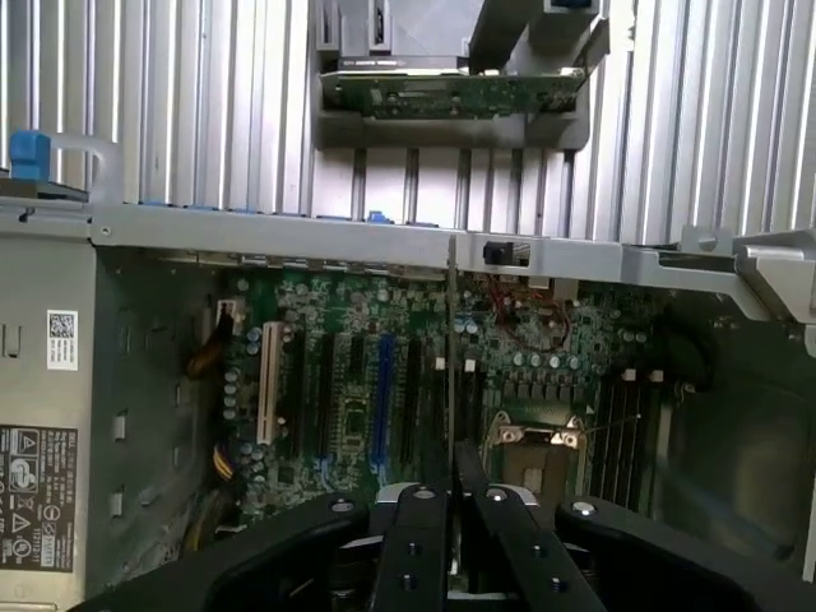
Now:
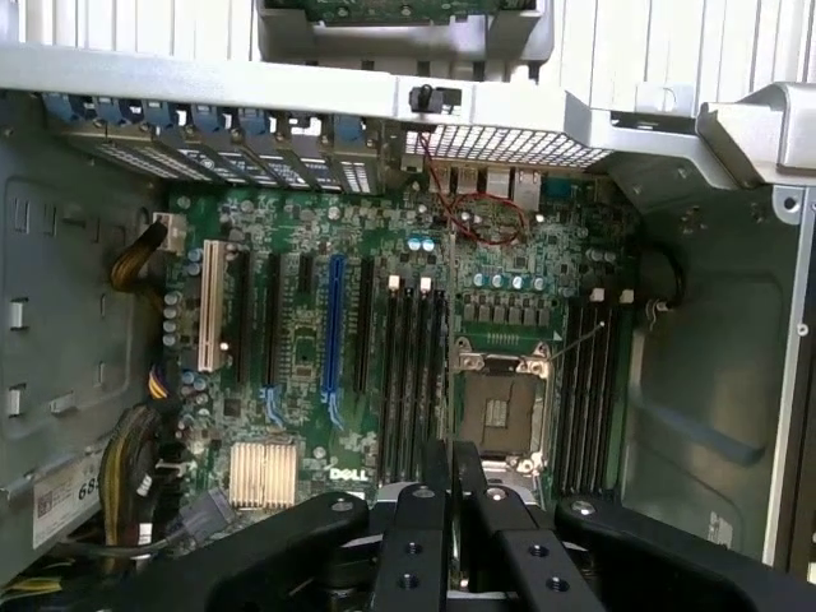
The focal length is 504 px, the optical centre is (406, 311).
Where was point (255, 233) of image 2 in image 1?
[309, 314]
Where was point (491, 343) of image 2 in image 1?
[528, 417]
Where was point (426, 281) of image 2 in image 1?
[471, 363]
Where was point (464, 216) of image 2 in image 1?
[506, 301]
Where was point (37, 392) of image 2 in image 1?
[131, 489]
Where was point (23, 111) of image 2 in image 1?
[129, 248]
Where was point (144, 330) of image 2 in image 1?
[206, 405]
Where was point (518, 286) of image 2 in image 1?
[555, 365]
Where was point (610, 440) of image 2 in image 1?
[637, 505]
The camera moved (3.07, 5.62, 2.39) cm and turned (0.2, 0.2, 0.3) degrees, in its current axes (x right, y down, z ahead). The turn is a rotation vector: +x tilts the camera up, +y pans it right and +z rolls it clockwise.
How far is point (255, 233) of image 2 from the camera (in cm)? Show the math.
In image 1: (309, 314)
Lens distortion: small
With the camera's turn undone = (309, 314) rotated by (-0.2, -0.2, -0.3) degrees = (307, 316)
Shift in y = 316 − 233 = 83 px
Pixels from centre = 316 − 311 = 5 px
Depth = (focal length × move down − pixels from centre × move ahead) / shift = (504 × 5.62 − 5 × 2.39) / 83 = (2832.48 − 11.95) / 83 = 2820.53 / 83 = 34.0 cm
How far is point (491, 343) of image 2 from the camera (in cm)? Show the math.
In image 1: (528, 417)
Lens distortion: small
With the camera's turn undone = (528, 417) rotated by (-0.2, -0.2, -0.3) degrees = (527, 418)
Shift in y = 418 − 343 = 75 px
Pixels from centre = 418 − 311 = 107 px
Depth = (focal length × move down − pixels from centre × move ahead) / shift = (504 × 5.62 − 107 × 2.39) / 75 = (2832.48 − 255.73) / 75 = 2576.75 / 75 = 34.4 cm
